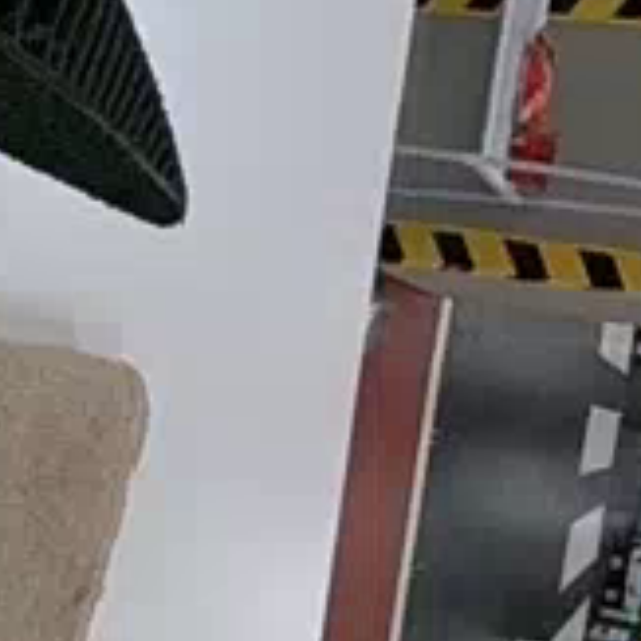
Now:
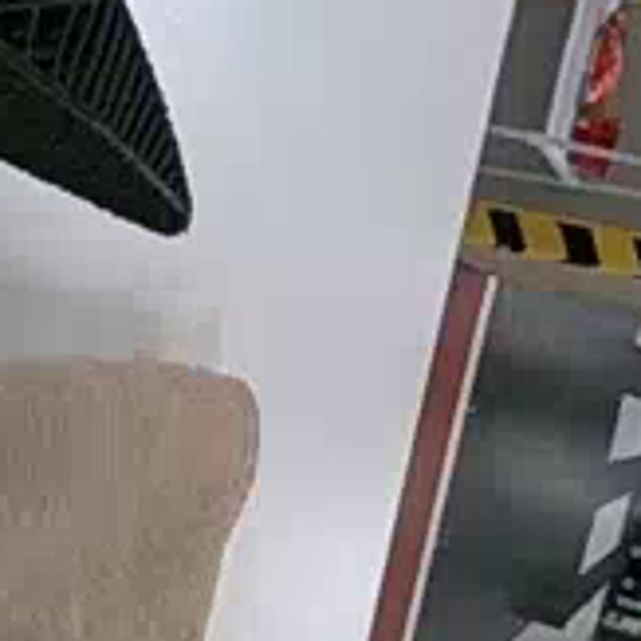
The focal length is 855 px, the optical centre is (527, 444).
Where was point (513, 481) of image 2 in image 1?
[483, 501]
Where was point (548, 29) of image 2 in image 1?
[474, 53]
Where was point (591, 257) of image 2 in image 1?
[540, 272]
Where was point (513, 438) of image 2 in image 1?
[480, 458]
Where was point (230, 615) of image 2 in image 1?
[170, 632]
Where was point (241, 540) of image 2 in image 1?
[175, 558]
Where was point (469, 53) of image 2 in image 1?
[370, 77]
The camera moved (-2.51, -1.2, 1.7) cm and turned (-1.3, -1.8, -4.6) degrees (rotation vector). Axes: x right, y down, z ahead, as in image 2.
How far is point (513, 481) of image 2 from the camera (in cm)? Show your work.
Same point in image 1: (483, 501)
Lens distortion: small
Without the rotation = (483, 501) rotated by (1.3, 1.8, 4.6) degrees = (506, 479)
Shift in x = 506 − 513 = -7 px, too small to triangulate
Depth ≈ 415.9 cm
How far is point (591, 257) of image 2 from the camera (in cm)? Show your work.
Same point in image 1: (540, 272)
Lens distortion: small
Without the rotation = (540, 272) rotated by (1.3, 1.8, 4.6) degrees = (582, 254)
Shift in x = 582 − 591 = -9 px, too small to triangulate
Depth ≈ 206.4 cm
